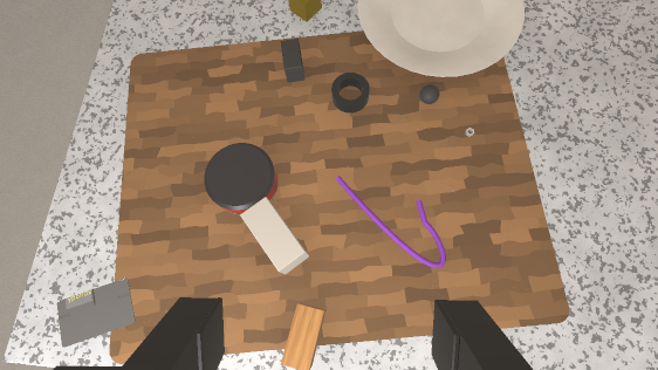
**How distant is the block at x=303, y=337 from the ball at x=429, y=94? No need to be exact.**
33 centimeters

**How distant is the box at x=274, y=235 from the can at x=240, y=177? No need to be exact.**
9 centimeters

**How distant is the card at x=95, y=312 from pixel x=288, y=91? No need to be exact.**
36 centimeters

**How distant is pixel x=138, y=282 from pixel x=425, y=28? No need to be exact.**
50 centimeters

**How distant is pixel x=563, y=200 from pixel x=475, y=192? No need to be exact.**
11 centimeters

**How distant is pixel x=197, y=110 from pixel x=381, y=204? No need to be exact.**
28 centimeters

